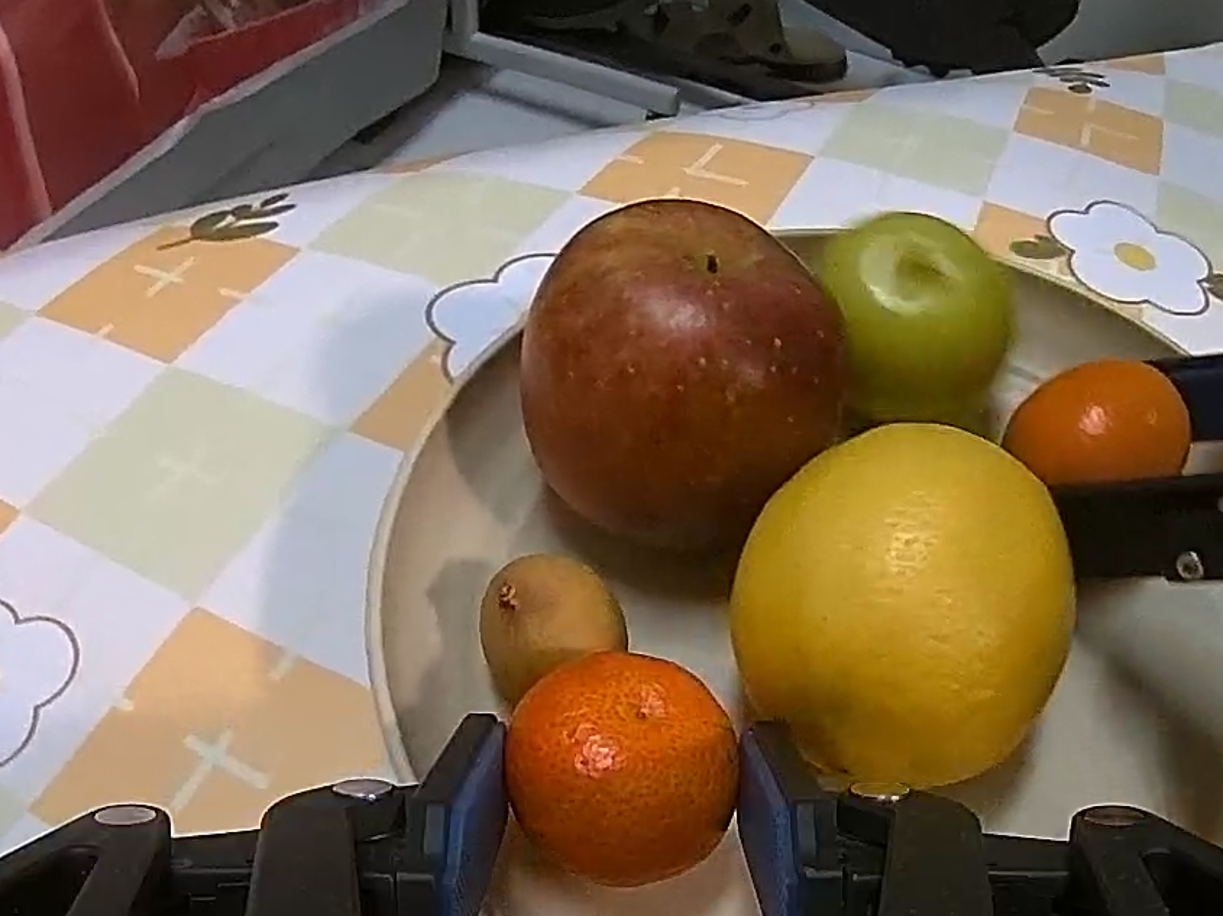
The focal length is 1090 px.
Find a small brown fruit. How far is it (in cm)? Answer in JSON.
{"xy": [555, 622], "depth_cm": 17.2}
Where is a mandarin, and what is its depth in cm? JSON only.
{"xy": [624, 769], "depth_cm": 14.1}
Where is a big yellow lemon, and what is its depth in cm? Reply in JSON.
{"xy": [909, 602], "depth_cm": 15.0}
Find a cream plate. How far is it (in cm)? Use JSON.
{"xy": [1199, 680], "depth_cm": 19.9}
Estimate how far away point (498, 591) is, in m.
0.177
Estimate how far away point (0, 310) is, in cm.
27.0
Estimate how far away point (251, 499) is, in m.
0.228
